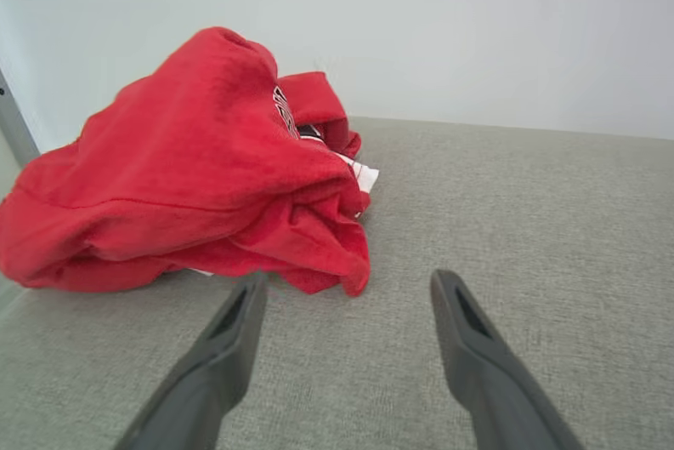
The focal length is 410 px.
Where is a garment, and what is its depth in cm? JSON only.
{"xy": [180, 169], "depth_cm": 17.2}
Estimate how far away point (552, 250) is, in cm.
23.6
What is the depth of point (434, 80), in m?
0.577
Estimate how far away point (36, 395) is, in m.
0.201
